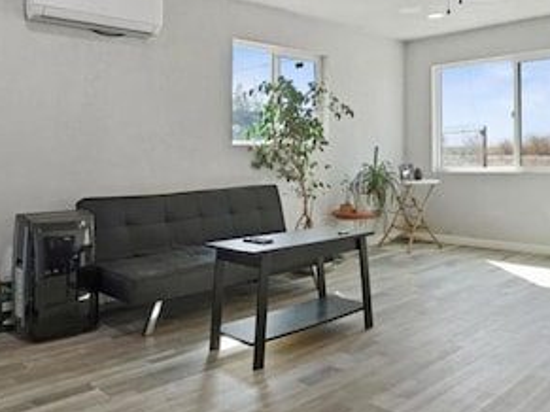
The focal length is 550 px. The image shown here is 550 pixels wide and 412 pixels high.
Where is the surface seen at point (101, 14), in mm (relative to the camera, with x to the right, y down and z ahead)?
(-1169, -1305, 3658)

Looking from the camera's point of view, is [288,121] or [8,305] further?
[288,121]

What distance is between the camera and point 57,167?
12.4 feet

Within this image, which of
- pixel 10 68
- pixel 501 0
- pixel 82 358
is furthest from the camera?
pixel 501 0

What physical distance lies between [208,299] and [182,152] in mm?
1201

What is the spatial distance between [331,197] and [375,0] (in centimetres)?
205

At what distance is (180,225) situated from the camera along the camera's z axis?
13.6 ft

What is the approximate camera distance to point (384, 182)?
5964 mm

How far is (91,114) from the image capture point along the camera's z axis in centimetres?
393

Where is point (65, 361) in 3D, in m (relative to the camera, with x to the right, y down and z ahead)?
(-1.07, 0.79, 2.95)

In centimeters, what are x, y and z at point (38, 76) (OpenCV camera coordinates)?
(-157, -87, 366)

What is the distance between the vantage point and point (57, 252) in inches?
131

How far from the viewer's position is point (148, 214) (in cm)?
398

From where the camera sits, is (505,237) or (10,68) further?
(505,237)

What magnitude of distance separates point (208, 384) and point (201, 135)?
2439mm

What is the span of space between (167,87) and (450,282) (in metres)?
2.74

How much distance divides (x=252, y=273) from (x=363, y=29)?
11.3 ft

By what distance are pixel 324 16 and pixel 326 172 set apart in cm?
160

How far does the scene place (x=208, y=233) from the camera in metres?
4.31

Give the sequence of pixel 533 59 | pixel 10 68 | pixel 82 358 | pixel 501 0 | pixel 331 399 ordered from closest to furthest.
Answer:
pixel 331 399 < pixel 82 358 < pixel 10 68 < pixel 501 0 < pixel 533 59

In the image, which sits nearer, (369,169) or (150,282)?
(150,282)

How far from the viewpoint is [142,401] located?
2460 mm

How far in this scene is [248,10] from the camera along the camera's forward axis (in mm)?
4874
